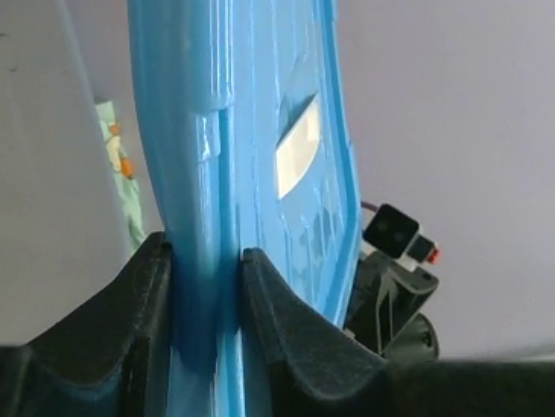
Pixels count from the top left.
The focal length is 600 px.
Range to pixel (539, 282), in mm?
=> approximately 1008 mm
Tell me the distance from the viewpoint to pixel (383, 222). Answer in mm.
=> approximately 568 mm
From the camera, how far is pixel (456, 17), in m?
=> approximately 0.878 m
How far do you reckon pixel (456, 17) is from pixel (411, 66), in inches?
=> approximately 3.6 in
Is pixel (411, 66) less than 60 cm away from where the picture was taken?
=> nope
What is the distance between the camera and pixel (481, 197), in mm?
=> approximately 964 mm
